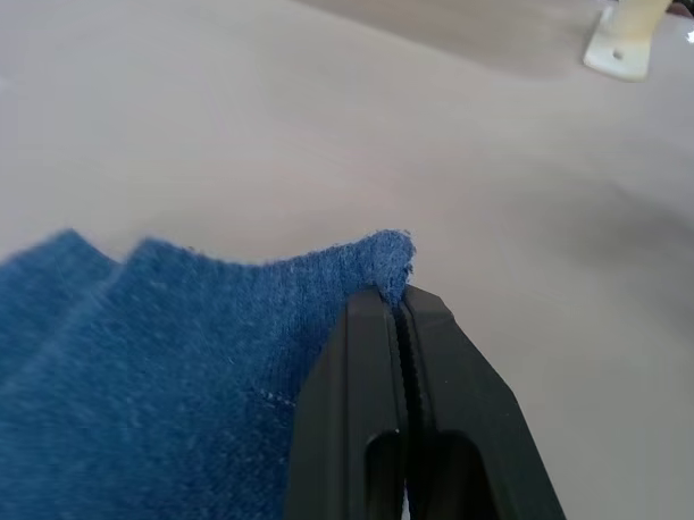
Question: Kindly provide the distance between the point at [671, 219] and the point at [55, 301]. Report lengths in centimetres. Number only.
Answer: 23.9

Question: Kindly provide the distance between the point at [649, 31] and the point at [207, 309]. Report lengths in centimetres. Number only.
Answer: 38.3

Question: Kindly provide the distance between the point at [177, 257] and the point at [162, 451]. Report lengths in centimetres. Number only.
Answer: 5.4

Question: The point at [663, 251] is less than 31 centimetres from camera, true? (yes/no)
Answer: yes

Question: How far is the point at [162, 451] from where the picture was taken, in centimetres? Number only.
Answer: 9.0

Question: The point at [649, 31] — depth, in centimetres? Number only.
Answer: 32.9

